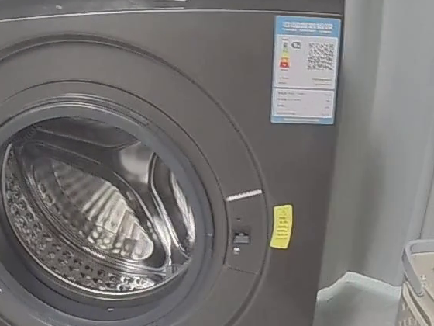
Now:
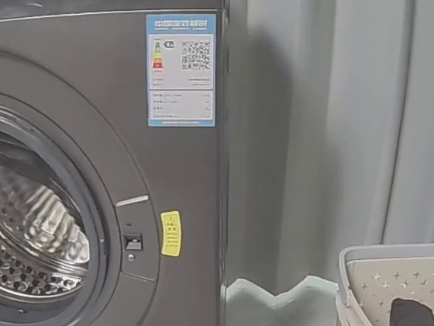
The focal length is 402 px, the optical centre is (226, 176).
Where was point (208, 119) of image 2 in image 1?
[327, 118]
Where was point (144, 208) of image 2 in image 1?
[256, 202]
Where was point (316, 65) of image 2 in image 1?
[365, 67]
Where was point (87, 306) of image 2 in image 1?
[184, 301]
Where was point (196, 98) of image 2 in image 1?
[318, 97]
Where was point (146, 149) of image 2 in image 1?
[266, 145]
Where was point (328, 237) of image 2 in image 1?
[371, 233]
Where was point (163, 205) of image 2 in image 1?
[276, 199]
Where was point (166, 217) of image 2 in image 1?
[278, 211]
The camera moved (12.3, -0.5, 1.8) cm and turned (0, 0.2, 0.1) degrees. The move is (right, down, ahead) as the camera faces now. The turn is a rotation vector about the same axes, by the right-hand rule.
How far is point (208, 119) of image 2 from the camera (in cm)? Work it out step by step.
Same point in image 1: (327, 118)
Lens distortion: small
Corrected for the turn = (327, 118) rotated by (0, -0.2, -0.1) degrees = (325, 118)
Parallax in x = 325 - 208 = 117 px
Pixels from centre = 325 - 226 = 99 px
Depth = (focal length * move right - pixels from centre * move ahead) / parallax = (402 * 12.3 - 99 * 1.8) / 117 = (4944.6 - 178.2) / 117 = 4766.4 / 117 = 40.7 cm
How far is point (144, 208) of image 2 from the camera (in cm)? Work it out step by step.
Same point in image 1: (256, 202)
Lens distortion: small
Corrected for the turn = (256, 202) rotated by (0, -0.2, -0.1) degrees = (255, 202)
Parallax in x = 255 - 144 = 111 px
Pixels from centre = 255 - 226 = 29 px
Depth = (focal length * move right - pixels from centre * move ahead) / parallax = (402 * 12.3 - 29 * 1.8) / 111 = (4944.6 - 52.2) / 111 = 4892.4 / 111 = 44.1 cm
